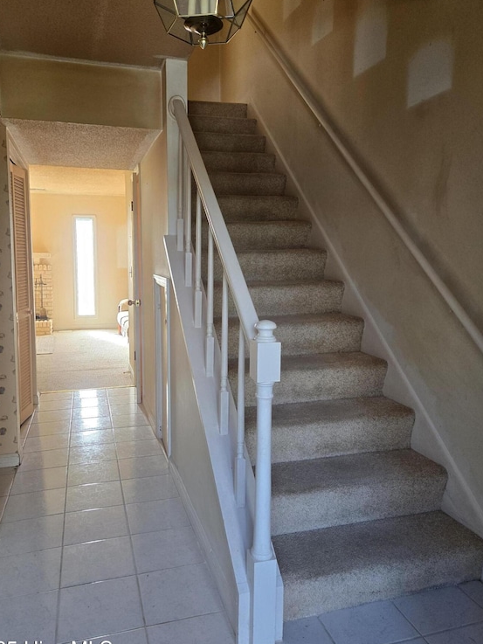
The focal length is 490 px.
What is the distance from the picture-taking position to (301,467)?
226cm

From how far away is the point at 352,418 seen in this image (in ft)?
7.72

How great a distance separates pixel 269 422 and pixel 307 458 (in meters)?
0.78

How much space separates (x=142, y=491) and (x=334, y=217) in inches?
81.9

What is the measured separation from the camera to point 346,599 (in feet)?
6.32

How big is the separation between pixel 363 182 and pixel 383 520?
1682mm

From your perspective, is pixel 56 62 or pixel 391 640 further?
pixel 56 62

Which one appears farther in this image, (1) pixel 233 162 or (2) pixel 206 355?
(1) pixel 233 162

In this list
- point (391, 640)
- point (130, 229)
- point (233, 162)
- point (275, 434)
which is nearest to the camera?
point (391, 640)

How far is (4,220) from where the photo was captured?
10.7 ft

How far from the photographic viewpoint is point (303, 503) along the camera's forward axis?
2.07m

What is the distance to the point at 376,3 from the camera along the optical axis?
2.58 metres

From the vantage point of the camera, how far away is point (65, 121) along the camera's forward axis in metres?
2.94

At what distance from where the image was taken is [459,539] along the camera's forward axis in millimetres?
2057

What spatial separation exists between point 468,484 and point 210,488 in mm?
1112

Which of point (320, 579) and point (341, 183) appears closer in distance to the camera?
point (320, 579)

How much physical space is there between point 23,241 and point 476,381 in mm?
3499

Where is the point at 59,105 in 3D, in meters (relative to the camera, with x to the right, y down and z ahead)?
(-1.11, -1.32, 2.92)

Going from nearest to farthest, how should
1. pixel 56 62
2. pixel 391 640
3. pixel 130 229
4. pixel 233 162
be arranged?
1. pixel 391 640
2. pixel 56 62
3. pixel 233 162
4. pixel 130 229

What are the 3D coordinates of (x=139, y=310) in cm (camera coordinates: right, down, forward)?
(-96, -11, 456)

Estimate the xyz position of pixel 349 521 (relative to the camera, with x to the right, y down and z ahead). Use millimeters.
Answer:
(474, 873, 2161)

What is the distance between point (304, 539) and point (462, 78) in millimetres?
2041

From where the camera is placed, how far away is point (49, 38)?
2604 mm
